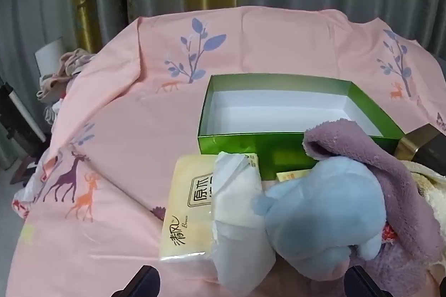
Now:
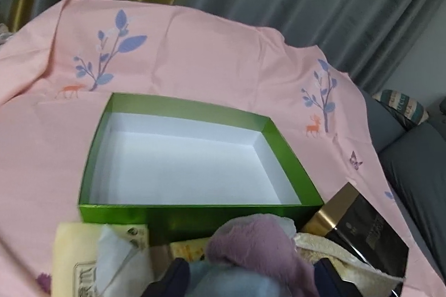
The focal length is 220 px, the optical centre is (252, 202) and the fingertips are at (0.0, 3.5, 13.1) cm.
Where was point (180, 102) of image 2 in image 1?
[272, 76]
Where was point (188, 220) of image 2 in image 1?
[291, 158]
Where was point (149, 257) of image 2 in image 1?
[259, 175]
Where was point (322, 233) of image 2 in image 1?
[408, 158]
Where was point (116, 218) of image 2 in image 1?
[230, 148]
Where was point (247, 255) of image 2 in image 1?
[336, 138]
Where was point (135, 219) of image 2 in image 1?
[246, 149]
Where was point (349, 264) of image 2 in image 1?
[436, 181]
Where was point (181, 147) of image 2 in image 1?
[279, 114]
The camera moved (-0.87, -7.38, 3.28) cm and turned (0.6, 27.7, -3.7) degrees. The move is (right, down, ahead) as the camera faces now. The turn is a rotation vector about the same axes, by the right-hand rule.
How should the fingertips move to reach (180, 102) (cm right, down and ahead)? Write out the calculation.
In image 1: (272, 76)
Lens distortion: too large to triangulate
Estimated depth ≈ 29.2 cm
Right of the camera ≈ -10.9 cm
Down from the camera ≈ -15.0 cm
Offset = (right, down, depth) - fingertips = (-10.9, -15.0, 29.2) - (0.0, 3.5, 13.1) = (-10.9, -18.5, 16.1) cm
If I closed now, would that point be between the fingertips? no
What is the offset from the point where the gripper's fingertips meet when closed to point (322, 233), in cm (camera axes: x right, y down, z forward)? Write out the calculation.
In image 1: (408, 158)
Lens distortion: too large to triangulate
Estimated depth ≈ 23.1 cm
Right of the camera ≈ 7.6 cm
Down from the camera ≈ 3.3 cm
Offset = (right, down, depth) - fingertips = (7.6, 3.3, 23.1) - (0.0, 3.5, 13.1) = (7.6, -0.2, 10.0) cm
If I closed now, would that point be between the fingertips? no
